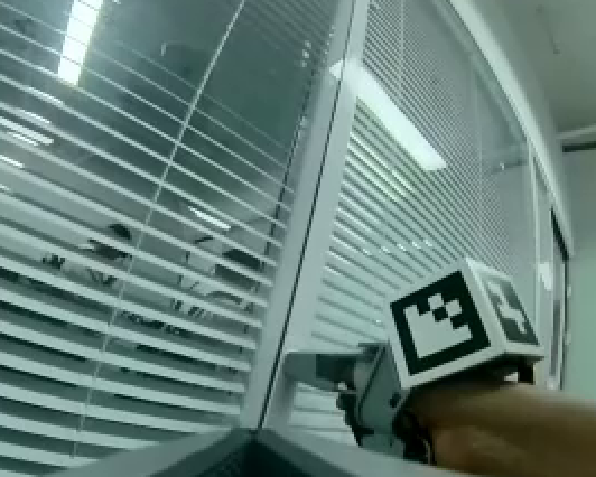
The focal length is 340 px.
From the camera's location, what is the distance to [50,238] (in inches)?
9.09

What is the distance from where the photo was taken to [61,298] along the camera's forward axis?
0.754ft

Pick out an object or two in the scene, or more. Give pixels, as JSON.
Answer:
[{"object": "forearm", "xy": [594, 428]}]

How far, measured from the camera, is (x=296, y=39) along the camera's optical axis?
0.46 meters

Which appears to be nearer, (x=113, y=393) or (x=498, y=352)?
(x=498, y=352)

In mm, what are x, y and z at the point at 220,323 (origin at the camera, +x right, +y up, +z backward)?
(-77, -85, -324)

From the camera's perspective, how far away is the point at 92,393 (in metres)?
0.23

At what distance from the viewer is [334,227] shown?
44.2 centimetres

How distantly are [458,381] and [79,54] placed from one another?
1.319 feet

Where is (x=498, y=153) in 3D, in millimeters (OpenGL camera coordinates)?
(621, 270, -983)

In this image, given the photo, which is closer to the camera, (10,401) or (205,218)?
(10,401)

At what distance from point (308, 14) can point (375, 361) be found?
504mm

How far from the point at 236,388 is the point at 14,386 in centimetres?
20.6

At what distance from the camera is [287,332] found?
34.3 cm

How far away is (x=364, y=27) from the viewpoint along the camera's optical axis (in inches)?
21.19

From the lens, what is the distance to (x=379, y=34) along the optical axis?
2.021ft

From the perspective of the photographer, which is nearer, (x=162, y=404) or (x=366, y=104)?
(x=162, y=404)

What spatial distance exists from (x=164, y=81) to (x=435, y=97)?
0.63 meters
